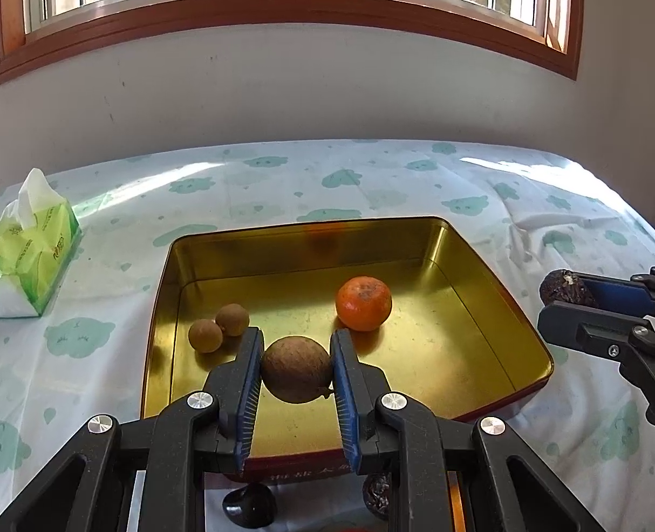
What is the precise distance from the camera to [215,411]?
0.08 m

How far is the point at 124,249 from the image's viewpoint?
0.990 feet

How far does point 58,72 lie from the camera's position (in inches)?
16.92

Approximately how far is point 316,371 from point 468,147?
2.155ft

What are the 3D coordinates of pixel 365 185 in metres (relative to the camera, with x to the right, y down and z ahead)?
(0.052, -0.107, 0.439)

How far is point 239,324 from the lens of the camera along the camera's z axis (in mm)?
225

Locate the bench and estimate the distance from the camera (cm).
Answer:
(23, 371), 17.2 cm

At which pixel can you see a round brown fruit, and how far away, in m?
(296, 369), 0.103 m

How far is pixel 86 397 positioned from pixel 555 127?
115.0 cm

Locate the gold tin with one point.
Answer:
(478,266)

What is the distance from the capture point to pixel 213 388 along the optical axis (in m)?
0.09

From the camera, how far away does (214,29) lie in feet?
1.59

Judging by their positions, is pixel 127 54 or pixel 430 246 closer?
pixel 430 246

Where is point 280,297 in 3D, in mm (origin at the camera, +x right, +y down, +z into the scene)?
(-38, 26, 270)

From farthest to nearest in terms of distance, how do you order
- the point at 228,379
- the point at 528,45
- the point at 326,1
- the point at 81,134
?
1. the point at 528,45
2. the point at 81,134
3. the point at 326,1
4. the point at 228,379

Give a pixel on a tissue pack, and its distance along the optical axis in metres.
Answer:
(20, 264), 0.198 metres

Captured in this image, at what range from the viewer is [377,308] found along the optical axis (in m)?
0.23

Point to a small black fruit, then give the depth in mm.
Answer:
(249, 506), 128 mm

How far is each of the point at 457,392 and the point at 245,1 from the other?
2.187ft

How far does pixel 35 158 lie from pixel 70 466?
83.5 cm

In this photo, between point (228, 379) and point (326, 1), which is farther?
point (326, 1)

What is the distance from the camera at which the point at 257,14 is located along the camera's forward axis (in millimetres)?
478
